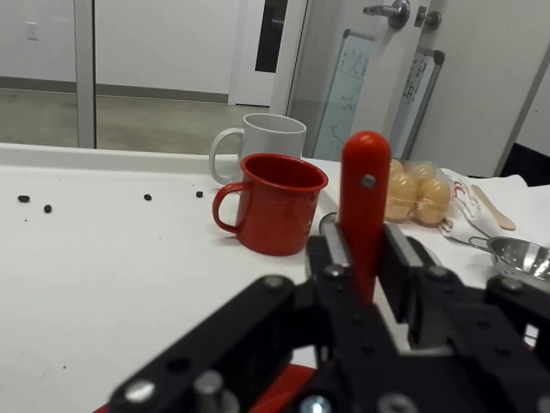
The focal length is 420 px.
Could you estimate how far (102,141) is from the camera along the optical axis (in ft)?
7.517

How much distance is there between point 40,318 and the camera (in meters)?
0.304

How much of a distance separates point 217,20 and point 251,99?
64.0 cm

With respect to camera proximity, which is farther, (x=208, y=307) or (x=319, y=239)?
(x=208, y=307)

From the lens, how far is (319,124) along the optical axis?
189.8 centimetres

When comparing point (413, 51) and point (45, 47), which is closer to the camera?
point (413, 51)

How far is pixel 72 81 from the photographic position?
286.4 centimetres

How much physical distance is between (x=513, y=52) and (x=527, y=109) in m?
0.155

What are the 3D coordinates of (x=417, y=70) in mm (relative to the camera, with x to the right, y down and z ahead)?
(456, -432, 1334)

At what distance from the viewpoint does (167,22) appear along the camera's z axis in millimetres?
2943

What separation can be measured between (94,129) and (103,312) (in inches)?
64.51

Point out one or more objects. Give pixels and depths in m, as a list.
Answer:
- spoon (366,172): 0.155 m

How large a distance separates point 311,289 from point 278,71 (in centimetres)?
201.4

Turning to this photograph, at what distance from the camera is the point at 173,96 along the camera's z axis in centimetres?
319.6

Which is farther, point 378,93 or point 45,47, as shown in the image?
point 45,47

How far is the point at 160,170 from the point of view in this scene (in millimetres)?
547

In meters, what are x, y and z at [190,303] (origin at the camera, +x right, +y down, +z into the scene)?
(-0.068, 0.079, 0.342)

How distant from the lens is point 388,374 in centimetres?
7.9
